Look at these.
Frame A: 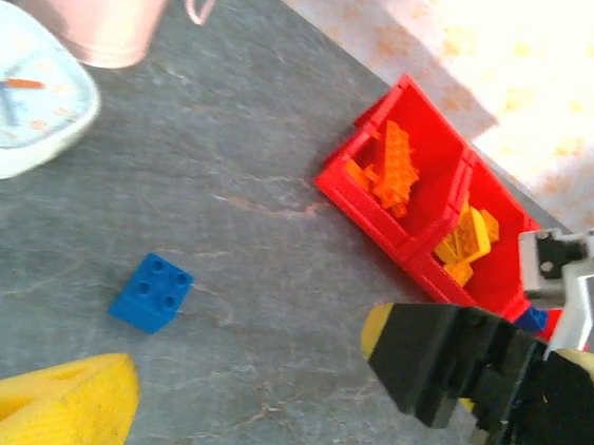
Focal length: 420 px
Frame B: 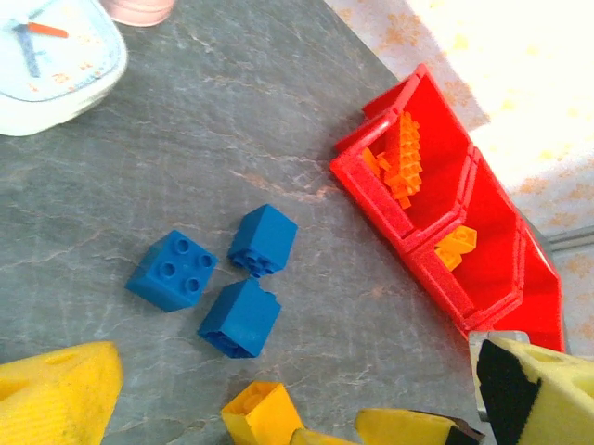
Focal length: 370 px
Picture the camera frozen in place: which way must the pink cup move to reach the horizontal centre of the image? right
